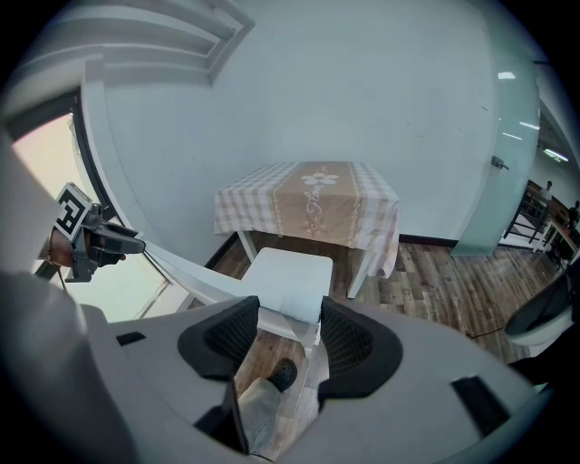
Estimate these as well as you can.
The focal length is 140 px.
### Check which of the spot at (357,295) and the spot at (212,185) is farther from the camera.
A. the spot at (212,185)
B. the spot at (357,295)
A.

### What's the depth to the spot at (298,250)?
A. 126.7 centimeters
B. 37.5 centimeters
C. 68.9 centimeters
A.

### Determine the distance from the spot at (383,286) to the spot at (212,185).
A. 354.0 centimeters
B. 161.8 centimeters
B.

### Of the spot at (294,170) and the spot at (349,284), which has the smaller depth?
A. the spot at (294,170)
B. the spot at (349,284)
A.

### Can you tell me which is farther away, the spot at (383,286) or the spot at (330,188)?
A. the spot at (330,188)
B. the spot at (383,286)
B.

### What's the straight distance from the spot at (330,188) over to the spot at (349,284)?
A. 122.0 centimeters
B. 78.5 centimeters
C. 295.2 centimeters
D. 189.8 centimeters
B.

